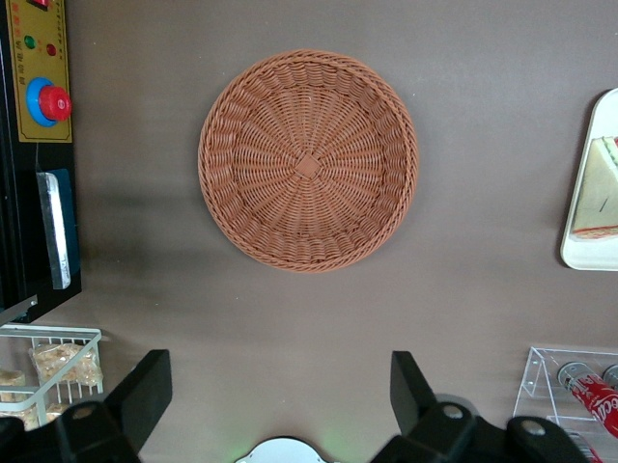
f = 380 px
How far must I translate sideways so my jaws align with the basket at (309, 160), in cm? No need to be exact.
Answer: Right by 1 centimetre
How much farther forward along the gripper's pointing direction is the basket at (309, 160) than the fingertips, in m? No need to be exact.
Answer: 0.39 metres
